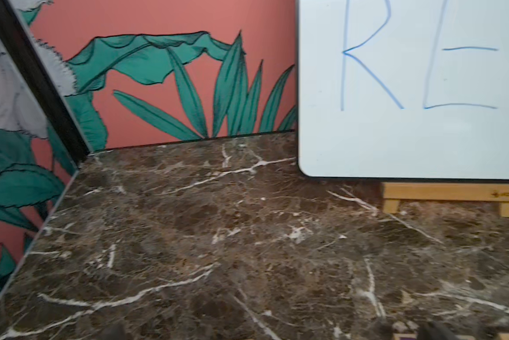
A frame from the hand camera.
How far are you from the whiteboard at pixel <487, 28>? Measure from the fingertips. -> about 42.1 centimeters
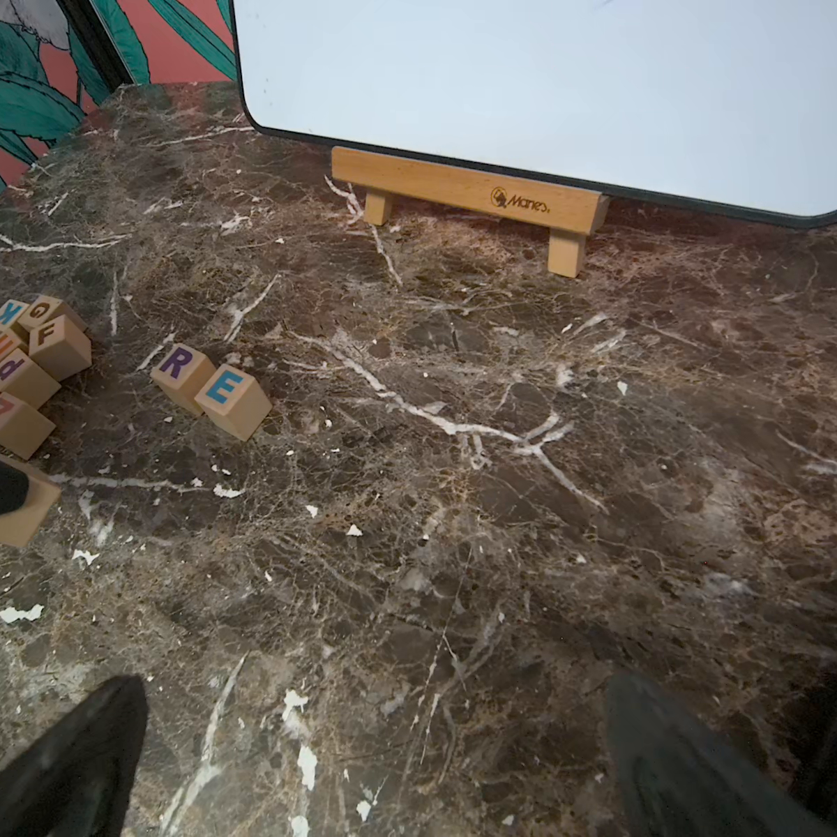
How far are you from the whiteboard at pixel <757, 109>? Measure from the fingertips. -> about 29.1 centimeters
